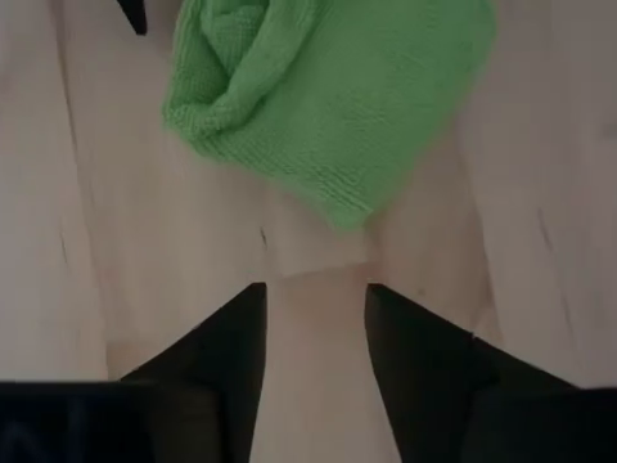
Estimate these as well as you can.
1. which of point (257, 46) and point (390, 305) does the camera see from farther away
Point (257, 46)
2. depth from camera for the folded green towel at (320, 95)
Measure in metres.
0.175 metres
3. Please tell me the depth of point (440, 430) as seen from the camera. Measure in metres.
0.071 metres
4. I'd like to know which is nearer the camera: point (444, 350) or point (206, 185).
Point (444, 350)
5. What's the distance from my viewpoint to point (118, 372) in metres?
0.193 metres
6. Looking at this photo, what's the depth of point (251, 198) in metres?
0.191 metres
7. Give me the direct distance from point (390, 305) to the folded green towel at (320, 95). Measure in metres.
0.111 metres
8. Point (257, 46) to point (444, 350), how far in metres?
0.135 metres
